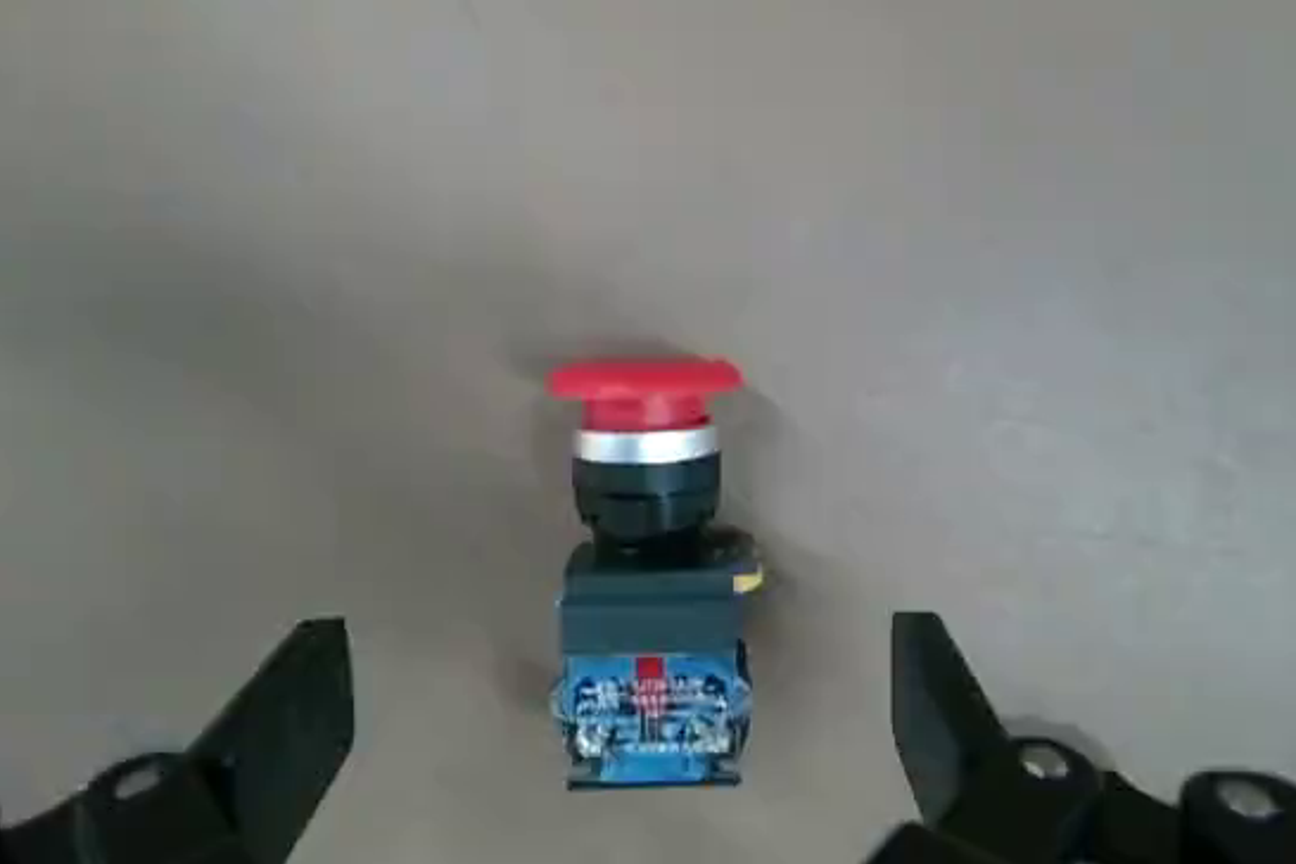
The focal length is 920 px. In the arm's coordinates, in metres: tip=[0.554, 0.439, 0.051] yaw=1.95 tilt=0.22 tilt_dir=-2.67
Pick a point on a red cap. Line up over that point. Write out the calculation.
Red cap: at (646, 390)
Where the gripper would land: (634, 607)
Gap right in the image ≈ 0.002 m
Gap up in the image ≈ 0.040 m
Image right, in the arm's axes = (cos(yaw), sin(yaw)) = (cos(1.95), sin(1.95)) = (-0.370, 0.929)
Image up, in the arm's axes = (-sin(yaw), cos(yaw)) = (-0.929, -0.370)
Move = gap right × image right + gap up × image up = 0.002 × (-0.370, 0.929) + 0.040 × (-0.929, -0.370) = (-0.038, -0.013) m
Goal = tip + move = (0.554, 0.439) + (-0.038, -0.013) = (0.516, 0.426) m
Length of the move = √((-0.038)² + (-0.013)²) = 0.040 m
Lined up before moving (within 0.02 m)? 0.040 ≥ 0.02, so no
